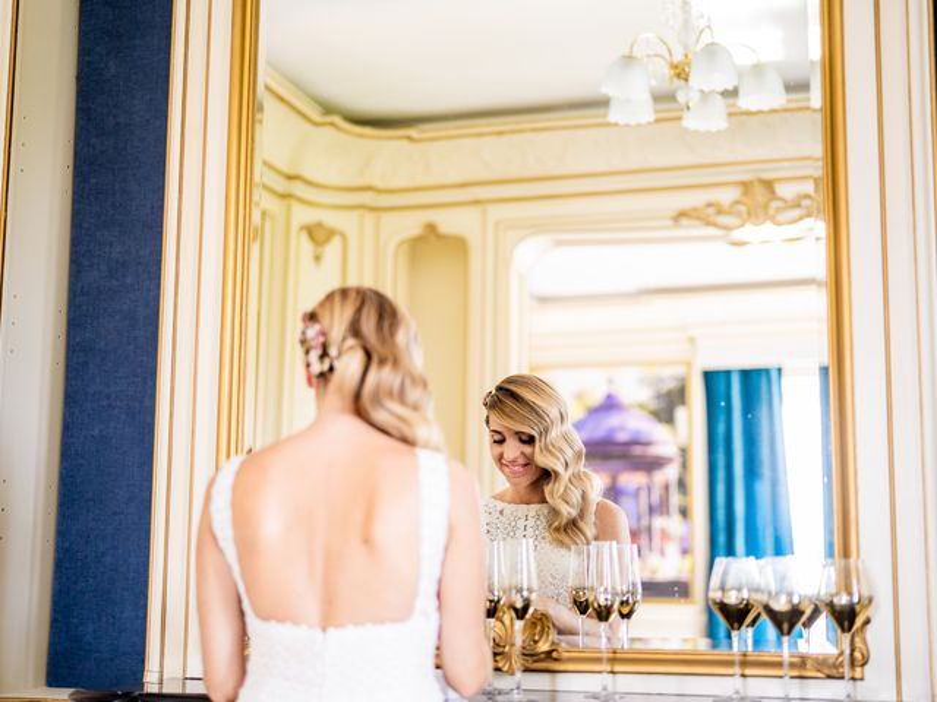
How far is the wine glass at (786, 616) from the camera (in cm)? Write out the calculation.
Edges: (787, 555), (787, 698)
Actual span ~ 28.7 cm
Span in pixels = 698 - 555 = 143 px
Focal length ~ 1210 px
Depth = focal length * actual span / span in pixels = 1210 * 28.7 / 143 = 242.8 cm
